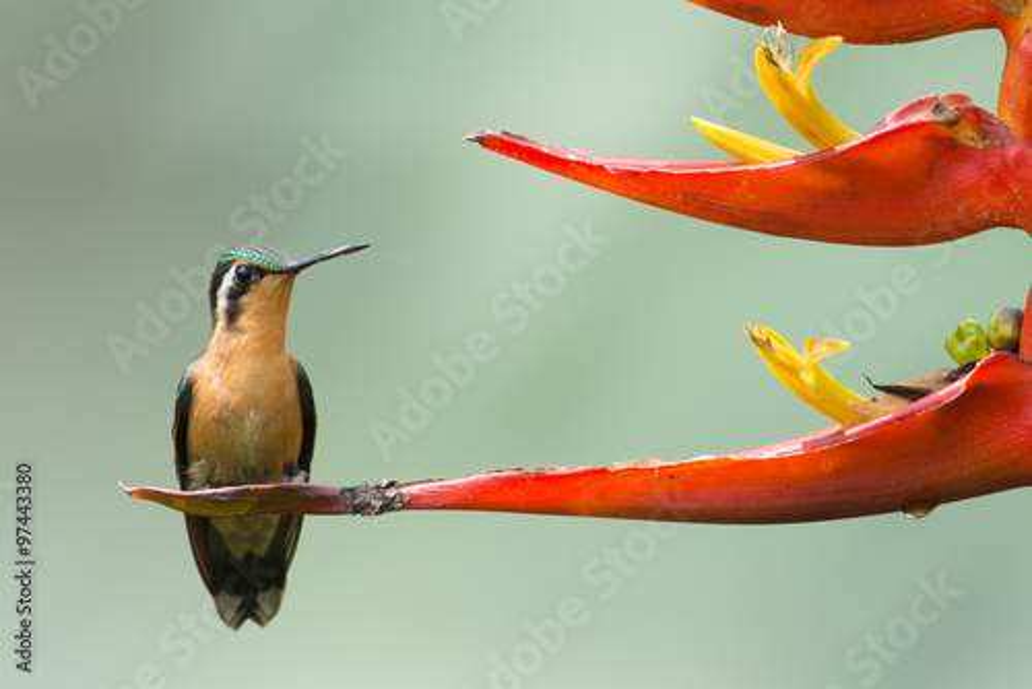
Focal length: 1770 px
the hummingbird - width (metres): 0.03
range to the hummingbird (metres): 0.40
